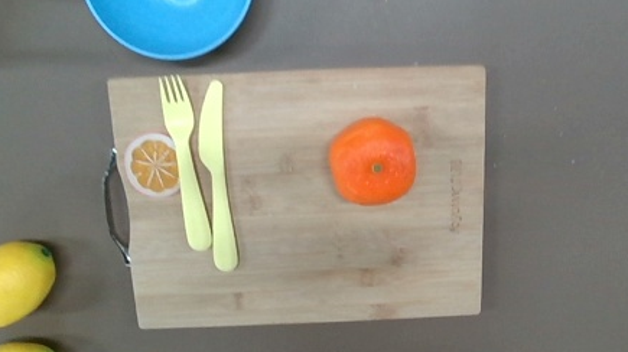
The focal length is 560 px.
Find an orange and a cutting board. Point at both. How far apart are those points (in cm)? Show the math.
Orange: pixel (374, 163), depth ≈ 44.5 cm
Cutting board: pixel (325, 257), depth ≈ 52.3 cm
Gap across the image ≈ 9.7 cm
Depth gap = 52.3 − 44.5 = 7.8 cm
Straight-line distance = √(gap across the image² + depth gap²) = √(9.7² + 7.8²) = 12.4 cm
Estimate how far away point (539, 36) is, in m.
0.50
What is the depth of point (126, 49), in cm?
49.0
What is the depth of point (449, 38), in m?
0.50
